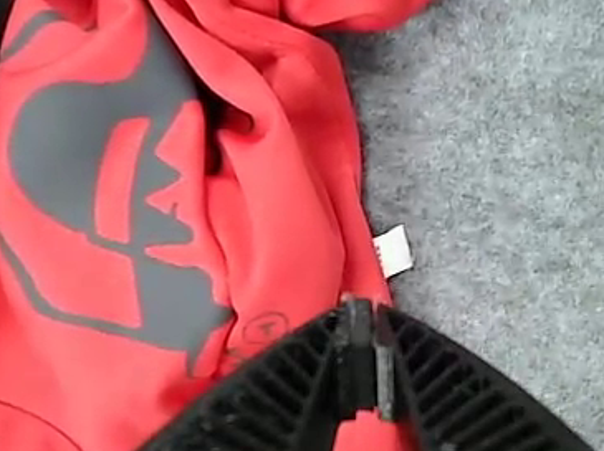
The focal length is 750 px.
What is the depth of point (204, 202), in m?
0.176
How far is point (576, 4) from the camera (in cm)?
21.4
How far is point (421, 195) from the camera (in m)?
0.227
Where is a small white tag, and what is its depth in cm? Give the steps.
Location: (391, 245)
Edge pixels: (388, 232), (401, 272)
Apparent span = sqrt((401 - 388)^2 + (272 - 232)^2) = 42 px
Actual span ≈ 1.3 cm
Depth = focal length * actual span / apparent span = 750 * 1.3 / 42 = 23.2 cm
